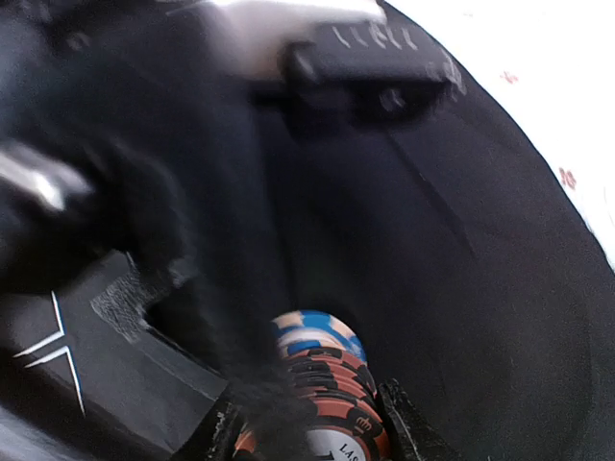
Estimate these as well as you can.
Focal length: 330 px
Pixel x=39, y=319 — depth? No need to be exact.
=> 12 cm.
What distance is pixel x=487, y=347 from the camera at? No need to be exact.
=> 11 cm.
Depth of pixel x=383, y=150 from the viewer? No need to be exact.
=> 14 cm.
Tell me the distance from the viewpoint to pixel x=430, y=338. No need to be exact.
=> 11 cm.
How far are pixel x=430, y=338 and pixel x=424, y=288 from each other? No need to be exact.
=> 2 cm.
